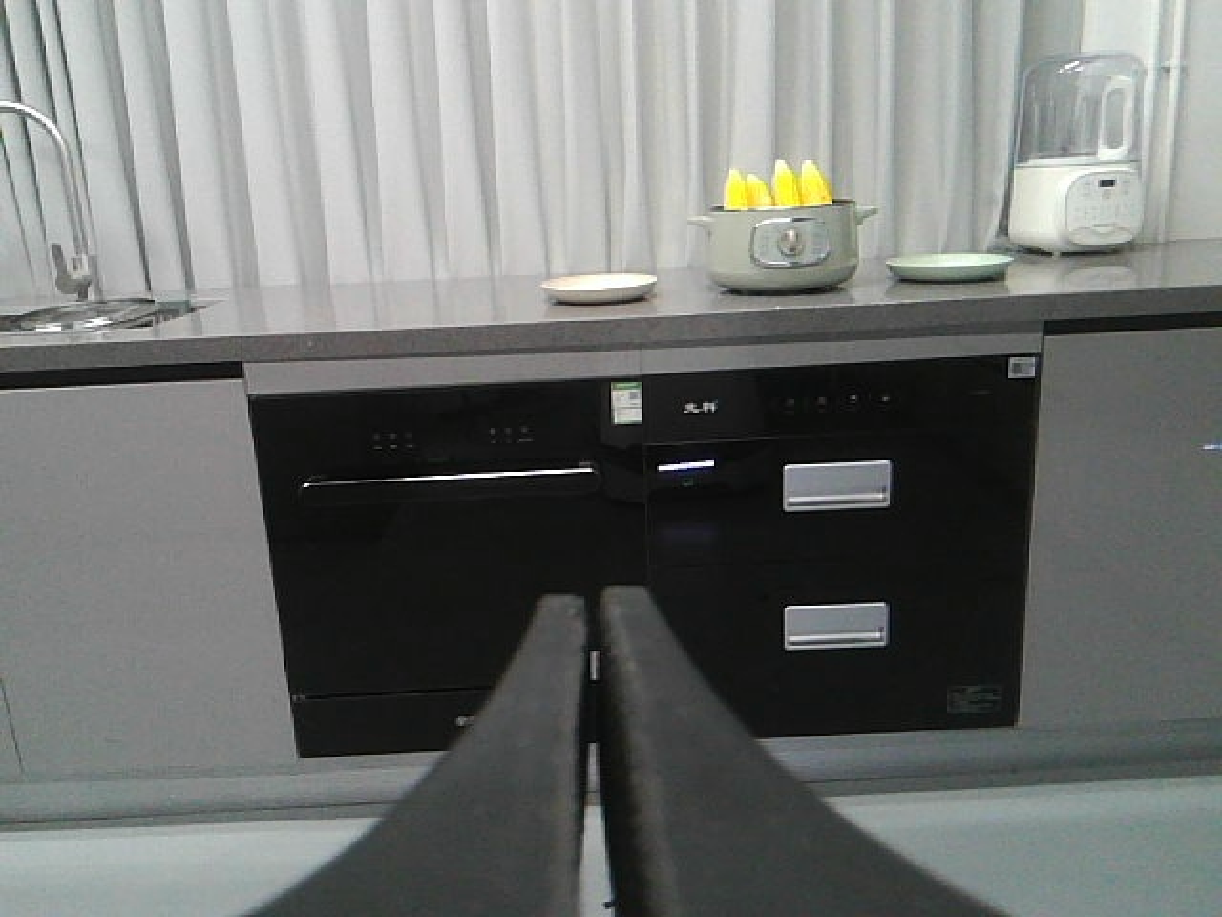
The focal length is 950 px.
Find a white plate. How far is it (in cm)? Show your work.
Pixel: (583, 287)
Edge pixels: (543, 288), (652, 288)
Span in pixels = 652 - 543 = 109 px
Physical span ≈ 17.3 cm
Depth = focal length × physical span / span in pixels = 950 × 17.3 / 109 = 150.8 cm
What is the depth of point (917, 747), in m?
1.588
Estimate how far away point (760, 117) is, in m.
1.865
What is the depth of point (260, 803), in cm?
156.5
